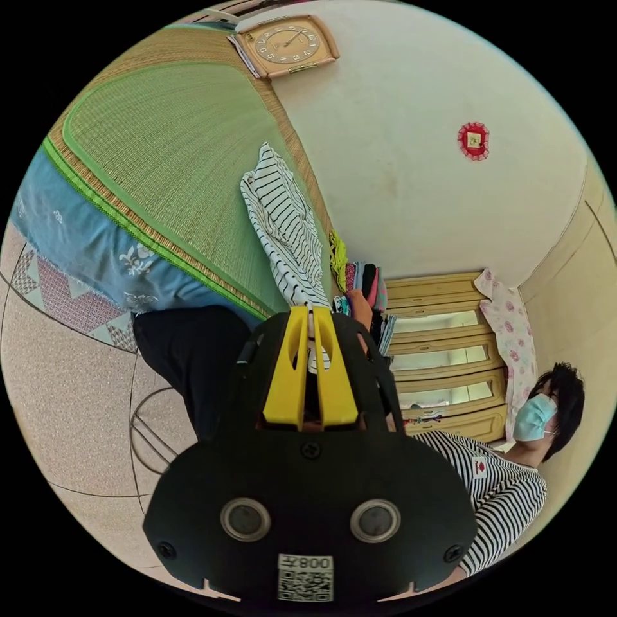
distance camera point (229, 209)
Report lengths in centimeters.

Its depth is about 34.0 cm.

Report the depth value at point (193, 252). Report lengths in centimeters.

Approximately 24.8 cm.

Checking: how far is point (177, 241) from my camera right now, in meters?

Depth: 0.220 m.

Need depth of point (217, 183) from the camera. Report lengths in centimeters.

Point (217, 183) sits about 30.3 cm away.

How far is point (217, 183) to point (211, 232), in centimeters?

It comes to 13.7 cm.

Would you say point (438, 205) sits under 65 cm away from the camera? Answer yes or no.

no

